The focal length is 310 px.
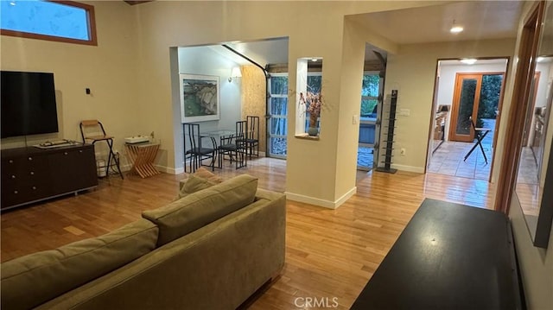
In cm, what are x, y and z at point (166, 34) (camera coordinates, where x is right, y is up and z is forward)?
(-186, 205, 532)

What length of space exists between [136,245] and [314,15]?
3313 millimetres

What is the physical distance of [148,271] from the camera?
4.62 ft

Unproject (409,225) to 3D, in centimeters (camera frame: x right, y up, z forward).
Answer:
(68, -36, 159)

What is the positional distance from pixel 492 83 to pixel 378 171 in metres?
5.79

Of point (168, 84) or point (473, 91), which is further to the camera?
point (473, 91)

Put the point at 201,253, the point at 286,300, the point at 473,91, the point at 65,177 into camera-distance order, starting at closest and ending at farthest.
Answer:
the point at 201,253 → the point at 286,300 → the point at 65,177 → the point at 473,91

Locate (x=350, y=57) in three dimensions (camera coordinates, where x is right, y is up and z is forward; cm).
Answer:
(91, 120, 388)

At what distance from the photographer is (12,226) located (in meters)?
3.46

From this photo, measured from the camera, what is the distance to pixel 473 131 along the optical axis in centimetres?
951

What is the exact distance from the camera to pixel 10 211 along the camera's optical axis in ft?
12.8

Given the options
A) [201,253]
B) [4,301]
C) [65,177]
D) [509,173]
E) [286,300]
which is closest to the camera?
[4,301]

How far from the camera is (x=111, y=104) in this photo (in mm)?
5414

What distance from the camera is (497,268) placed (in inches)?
48.7

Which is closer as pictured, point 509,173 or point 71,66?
point 509,173

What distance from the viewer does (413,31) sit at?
14.8 ft

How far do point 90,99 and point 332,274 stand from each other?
15.3 feet

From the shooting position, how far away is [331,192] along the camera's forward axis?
4043mm

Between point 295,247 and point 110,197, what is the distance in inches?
114

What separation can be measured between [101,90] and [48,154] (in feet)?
5.10

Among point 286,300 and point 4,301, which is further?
point 286,300

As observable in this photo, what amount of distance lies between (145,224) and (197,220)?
11.9 inches

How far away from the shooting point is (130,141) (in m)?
5.41
